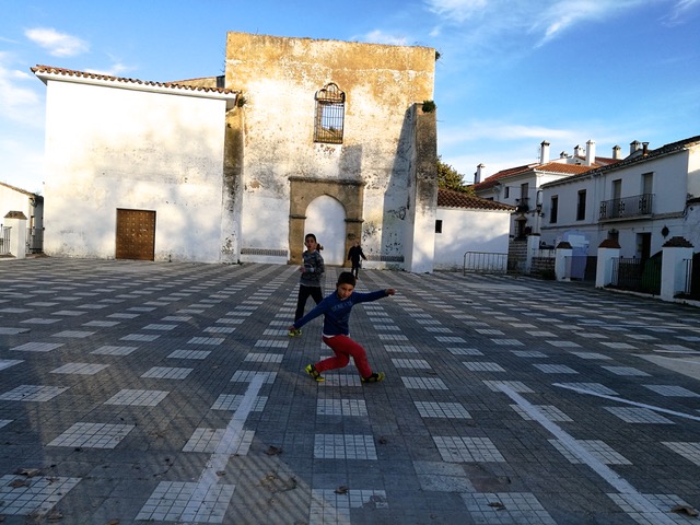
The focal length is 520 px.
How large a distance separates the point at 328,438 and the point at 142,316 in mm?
6087

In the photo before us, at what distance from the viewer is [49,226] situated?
2162 centimetres

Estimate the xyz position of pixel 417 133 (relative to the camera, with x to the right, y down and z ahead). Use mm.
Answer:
(3109, -5941, 24062)

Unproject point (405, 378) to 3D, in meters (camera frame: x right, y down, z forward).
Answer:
(0.63, 1.33, 5.93)

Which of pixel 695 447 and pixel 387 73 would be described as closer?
pixel 695 447

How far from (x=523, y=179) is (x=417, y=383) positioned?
4069 centimetres

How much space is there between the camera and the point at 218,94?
22.2 m

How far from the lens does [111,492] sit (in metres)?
3.08

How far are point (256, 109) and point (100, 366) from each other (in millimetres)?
20880

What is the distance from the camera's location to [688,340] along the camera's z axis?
30.9ft

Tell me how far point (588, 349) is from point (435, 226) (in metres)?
18.3

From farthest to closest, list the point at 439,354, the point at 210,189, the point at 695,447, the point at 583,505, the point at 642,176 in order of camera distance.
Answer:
the point at 642,176 → the point at 210,189 → the point at 439,354 → the point at 695,447 → the point at 583,505

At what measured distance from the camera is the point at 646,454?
13.2 feet

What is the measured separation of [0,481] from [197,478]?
1.14 meters

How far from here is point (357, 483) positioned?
3.35 m

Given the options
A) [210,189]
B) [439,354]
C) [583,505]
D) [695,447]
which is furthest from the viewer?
[210,189]

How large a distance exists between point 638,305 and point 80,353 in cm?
1443

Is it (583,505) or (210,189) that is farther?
(210,189)

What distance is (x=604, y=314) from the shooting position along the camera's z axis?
12.6 m

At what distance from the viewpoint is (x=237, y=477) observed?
3.36 meters

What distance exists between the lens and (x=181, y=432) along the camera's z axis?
405 cm

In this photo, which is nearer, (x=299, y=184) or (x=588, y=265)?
(x=299, y=184)

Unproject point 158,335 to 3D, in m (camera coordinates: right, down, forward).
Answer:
(-2.83, 1.07, 7.67)
